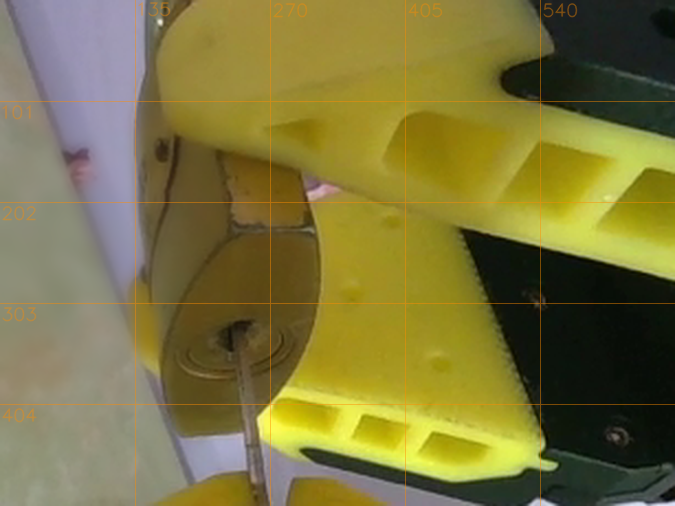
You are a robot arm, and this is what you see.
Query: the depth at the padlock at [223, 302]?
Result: 9.4 centimeters
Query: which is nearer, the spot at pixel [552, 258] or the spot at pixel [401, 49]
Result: the spot at pixel [401, 49]
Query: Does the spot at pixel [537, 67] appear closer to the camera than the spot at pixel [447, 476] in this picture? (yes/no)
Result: yes
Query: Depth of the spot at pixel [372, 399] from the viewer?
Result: 13.0 centimeters
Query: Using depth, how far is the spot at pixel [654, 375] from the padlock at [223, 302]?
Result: 7.9 centimeters
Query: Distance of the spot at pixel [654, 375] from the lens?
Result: 14.1 centimeters
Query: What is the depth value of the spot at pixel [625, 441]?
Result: 13.9 centimeters
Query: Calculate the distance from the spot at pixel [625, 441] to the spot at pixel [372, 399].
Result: 4.1 centimeters
